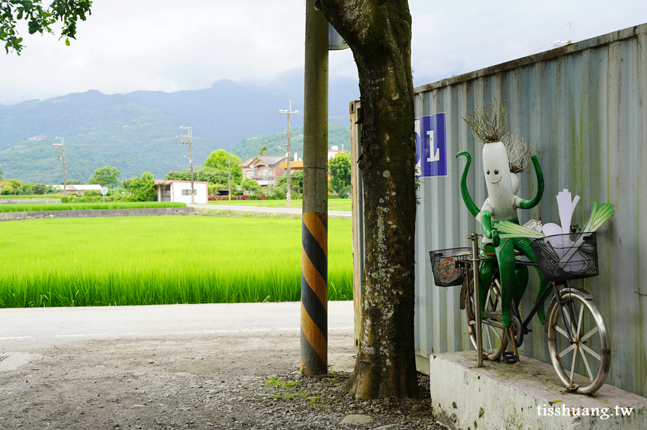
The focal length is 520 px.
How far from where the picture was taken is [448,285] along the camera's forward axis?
3.74m

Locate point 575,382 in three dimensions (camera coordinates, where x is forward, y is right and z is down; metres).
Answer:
(3.07, 1.48, 0.98)

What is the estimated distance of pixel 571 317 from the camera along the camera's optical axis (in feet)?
9.80

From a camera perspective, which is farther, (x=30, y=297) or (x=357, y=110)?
(x=30, y=297)

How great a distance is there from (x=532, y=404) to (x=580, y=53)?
2.16 meters

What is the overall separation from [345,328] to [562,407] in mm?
4693

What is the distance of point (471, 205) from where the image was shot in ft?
12.9

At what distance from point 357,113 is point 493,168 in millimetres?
1848

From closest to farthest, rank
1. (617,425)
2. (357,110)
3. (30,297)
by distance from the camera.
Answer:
1. (617,425)
2. (357,110)
3. (30,297)

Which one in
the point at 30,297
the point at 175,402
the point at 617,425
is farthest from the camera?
the point at 30,297

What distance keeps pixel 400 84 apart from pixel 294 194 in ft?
225

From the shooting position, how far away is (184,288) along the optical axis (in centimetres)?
983

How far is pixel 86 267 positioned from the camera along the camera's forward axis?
1170 cm

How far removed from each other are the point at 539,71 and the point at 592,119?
596 millimetres

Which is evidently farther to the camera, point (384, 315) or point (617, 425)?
point (384, 315)

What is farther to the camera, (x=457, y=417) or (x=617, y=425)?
(x=457, y=417)

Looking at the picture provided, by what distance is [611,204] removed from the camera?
3.06m

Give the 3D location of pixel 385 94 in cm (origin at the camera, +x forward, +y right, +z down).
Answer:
(389, 46, -90)

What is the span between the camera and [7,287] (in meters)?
9.78

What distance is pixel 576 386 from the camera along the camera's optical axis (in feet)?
9.39

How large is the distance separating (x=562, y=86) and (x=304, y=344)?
303 cm

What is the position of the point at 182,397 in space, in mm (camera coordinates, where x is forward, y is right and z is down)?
(4363, -1175, 1526)

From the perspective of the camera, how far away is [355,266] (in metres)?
5.58
